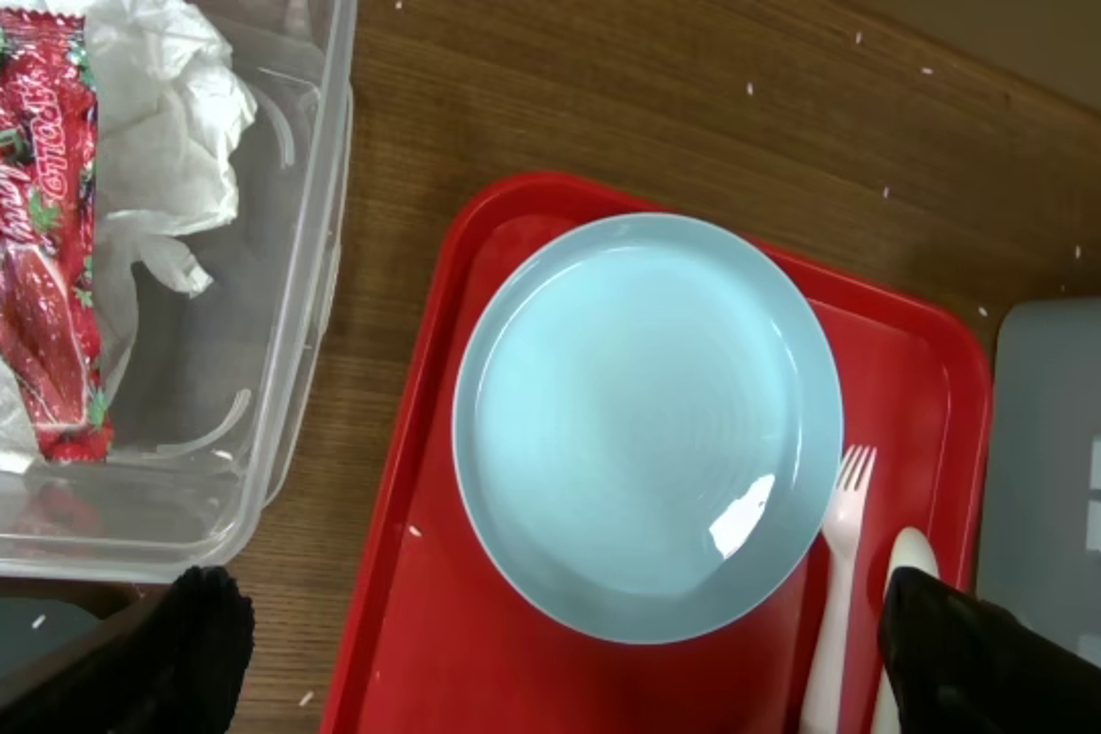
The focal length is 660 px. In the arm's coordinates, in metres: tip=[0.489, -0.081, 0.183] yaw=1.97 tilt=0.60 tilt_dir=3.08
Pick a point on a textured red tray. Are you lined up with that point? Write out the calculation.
Textured red tray: pixel (457, 663)
Where the gripper would land if it went straight down: (428, 479)
Gap right in the picture ≈ 0.014 m
Gap up in the picture ≈ -0.078 m
Picture right, in the arm's axes = (cos(yaw), sin(yaw)) = (cos(1.97), sin(1.97)) = (-0.389, 0.921)
Picture up, in the arm's axes = (-sin(yaw), cos(yaw)) = (-0.921, -0.389)
Move = gap right × picture right + gap up × picture up = 0.014 × (-0.389, 0.921) + (-0.078) × (-0.921, -0.389) = (0.066, 0.043) m
New position = tip + move = (0.489, -0.081) + (0.066, 0.043) = (0.555, -0.038) m
Length of the move = √(0.066² + 0.043²) = 0.079 m
Lined up (within 0.02 m)? 0.079 ≥ 0.02, so no
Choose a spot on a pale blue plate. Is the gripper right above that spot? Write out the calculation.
Pale blue plate: pixel (649, 406)
Where the gripper would land if it went straight down: (428, 479)
Gap right in the picture ≈ 0.098 m
Gap up in the picture ≈ 0.032 m
Picture right, in the arm's axes = (cos(yaw), sin(yaw)) = (cos(1.97), sin(1.97)) = (-0.389, 0.921)
Picture up, in the arm's axes = (-sin(yaw), cos(yaw)) = (-0.921, -0.389)
Move = gap right × picture right + gap up × picture up = 0.098 × (-0.389, 0.921) + 0.032 × (-0.921, -0.389) = (-0.068, 0.078) m
New position = tip + move = (0.489, -0.081) + (-0.068, 0.078) = (0.421, -0.003) m
Length of the move = √((-0.068)² + 0.078²) = 0.103 m
Lined up (within 0.02 m)? 0.103 ≥ 0.02, so no
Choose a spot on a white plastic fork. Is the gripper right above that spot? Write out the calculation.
White plastic fork: pixel (843, 520)
Where the gripper would land if it went straight down: (428, 479)
Gap right in the picture ≈ 0.203 m
Gap up in the picture ≈ -0.023 m
Picture right, in the arm's axes = (cos(yaw), sin(yaw)) = (cos(1.97), sin(1.97)) = (-0.389, 0.921)
Picture up, in the arm's axes = (-sin(yaw), cos(yaw)) = (-0.921, -0.389)
Move = gap right × picture right + gap up × picture up = 0.203 × (-0.389, 0.921) + (-0.023) × (-0.921, -0.389) = (-0.058, 0.196) m
New position = tip + move = (0.489, -0.081) + (-0.058, 0.196) = (0.431, 0.115) m
Length of the move = √((-0.058)² + 0.196²) = 0.204 m
Lined up (within 0.02 m)? 0.204 ≥ 0.02, so no
